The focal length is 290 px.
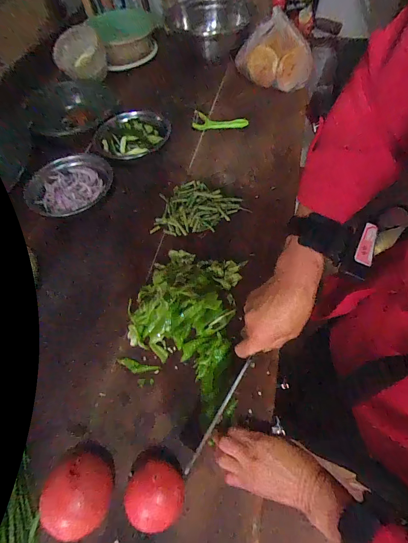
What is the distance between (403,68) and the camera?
0.731 ft

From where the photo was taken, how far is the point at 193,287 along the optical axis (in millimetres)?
507

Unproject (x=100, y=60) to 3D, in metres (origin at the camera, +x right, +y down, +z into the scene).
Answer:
(-0.325, -0.663, 0.909)

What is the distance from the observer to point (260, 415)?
0.42 meters

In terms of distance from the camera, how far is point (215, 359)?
451 mm

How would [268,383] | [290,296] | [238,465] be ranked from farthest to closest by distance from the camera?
[268,383]
[238,465]
[290,296]

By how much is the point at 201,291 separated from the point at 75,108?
27.66 inches

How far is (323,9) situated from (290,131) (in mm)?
441

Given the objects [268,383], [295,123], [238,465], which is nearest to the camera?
[238,465]

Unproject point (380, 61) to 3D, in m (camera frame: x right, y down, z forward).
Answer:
(0.143, -0.171, 0.234)

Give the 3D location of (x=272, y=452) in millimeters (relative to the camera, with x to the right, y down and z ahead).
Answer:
(81, 213, 341)

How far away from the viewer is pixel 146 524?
33.1cm

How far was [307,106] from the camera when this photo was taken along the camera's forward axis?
0.91 metres

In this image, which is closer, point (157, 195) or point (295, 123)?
point (157, 195)

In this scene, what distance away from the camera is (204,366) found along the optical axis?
0.45m

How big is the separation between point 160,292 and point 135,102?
97.7 cm

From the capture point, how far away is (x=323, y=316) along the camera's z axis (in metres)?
0.39

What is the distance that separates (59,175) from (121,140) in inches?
6.45

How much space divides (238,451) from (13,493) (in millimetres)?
302

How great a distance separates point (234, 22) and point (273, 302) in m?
0.93

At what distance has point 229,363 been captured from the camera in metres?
0.45

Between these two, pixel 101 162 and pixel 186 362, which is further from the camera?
pixel 101 162

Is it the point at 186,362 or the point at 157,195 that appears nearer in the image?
the point at 186,362
